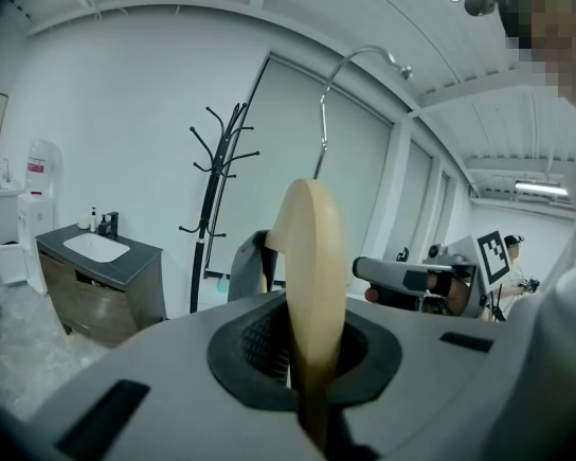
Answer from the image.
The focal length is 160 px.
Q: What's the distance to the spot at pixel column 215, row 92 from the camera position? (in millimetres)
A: 842 mm
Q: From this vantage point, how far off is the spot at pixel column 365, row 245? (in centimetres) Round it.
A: 169 cm
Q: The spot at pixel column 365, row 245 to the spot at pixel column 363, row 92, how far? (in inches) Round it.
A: 64 in
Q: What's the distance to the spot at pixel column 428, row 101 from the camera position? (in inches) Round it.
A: 40 in
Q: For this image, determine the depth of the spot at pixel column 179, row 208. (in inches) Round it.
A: 39 in
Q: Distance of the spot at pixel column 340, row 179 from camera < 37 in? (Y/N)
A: N
